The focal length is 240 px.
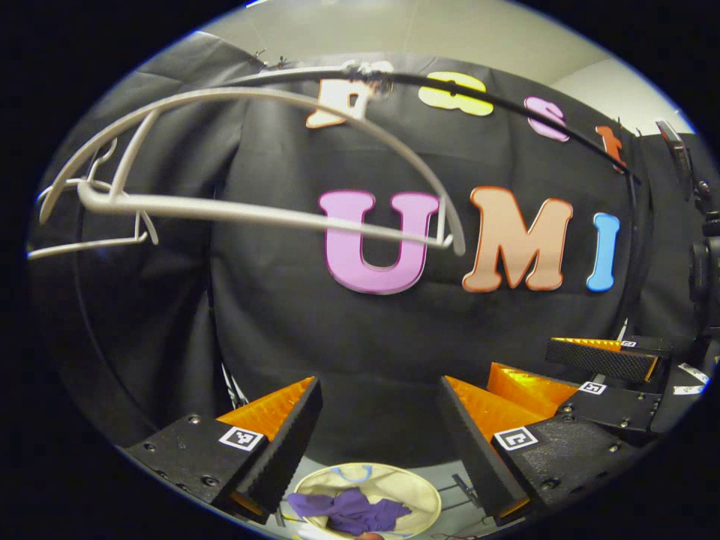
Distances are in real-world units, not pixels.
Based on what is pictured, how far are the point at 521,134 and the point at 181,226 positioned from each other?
3.146 feet

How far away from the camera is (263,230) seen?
2.007 feet

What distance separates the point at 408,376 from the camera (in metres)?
0.560

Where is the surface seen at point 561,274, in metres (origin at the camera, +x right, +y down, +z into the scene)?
(0.522, 0.011, 0.464)

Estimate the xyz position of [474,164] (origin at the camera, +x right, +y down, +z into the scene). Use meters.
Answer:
(0.271, -0.295, 0.484)

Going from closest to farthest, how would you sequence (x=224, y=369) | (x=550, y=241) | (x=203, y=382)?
(x=550, y=241)
(x=203, y=382)
(x=224, y=369)

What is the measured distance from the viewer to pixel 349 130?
0.552 metres

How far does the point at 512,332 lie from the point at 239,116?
1.133 metres

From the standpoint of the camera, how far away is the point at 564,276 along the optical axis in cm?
46.3

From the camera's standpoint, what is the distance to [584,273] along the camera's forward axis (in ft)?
1.468

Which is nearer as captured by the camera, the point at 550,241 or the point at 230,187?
the point at 550,241

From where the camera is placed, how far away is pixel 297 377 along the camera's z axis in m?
0.586

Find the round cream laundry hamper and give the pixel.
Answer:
(421, 487)

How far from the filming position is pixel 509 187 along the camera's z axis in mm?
466

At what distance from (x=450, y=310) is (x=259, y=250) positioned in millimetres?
523

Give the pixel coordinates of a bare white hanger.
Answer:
[240, 211]

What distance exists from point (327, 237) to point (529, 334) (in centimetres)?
60.9

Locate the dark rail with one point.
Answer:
[501, 100]

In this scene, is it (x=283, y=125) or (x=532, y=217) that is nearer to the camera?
(x=532, y=217)

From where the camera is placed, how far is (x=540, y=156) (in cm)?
44.2
